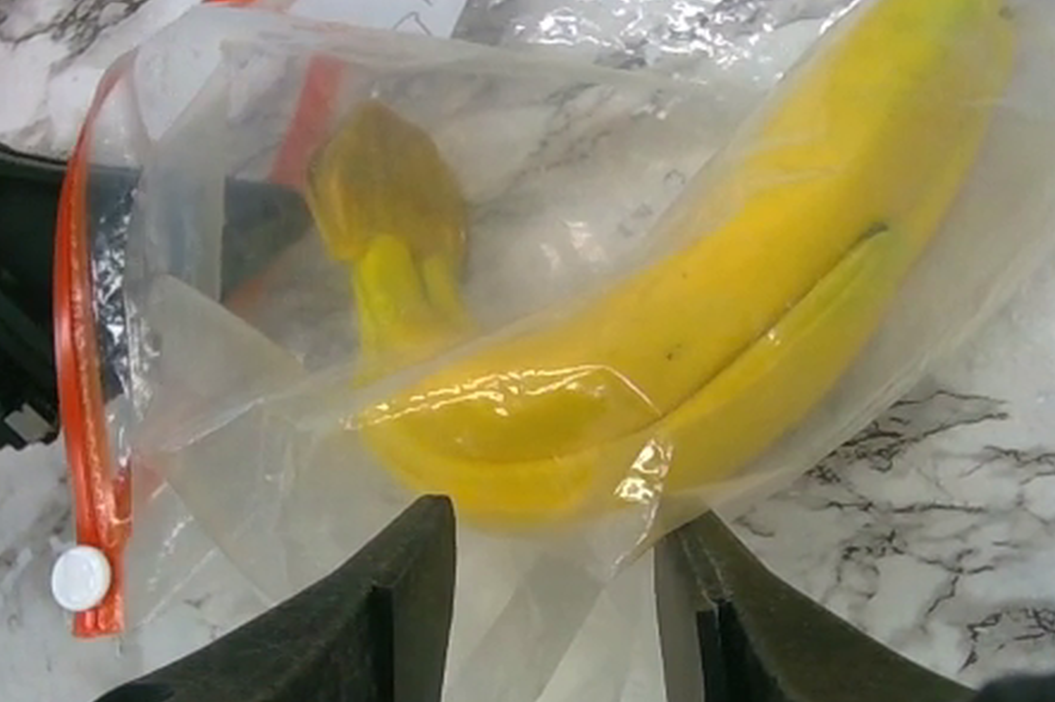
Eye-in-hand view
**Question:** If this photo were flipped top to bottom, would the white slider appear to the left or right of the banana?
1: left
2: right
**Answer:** 1

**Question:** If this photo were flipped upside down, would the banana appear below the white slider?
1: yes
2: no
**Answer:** 1

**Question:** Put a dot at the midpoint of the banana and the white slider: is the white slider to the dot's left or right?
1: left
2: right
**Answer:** 1

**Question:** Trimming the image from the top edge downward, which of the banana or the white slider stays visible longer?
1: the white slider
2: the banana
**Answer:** 1

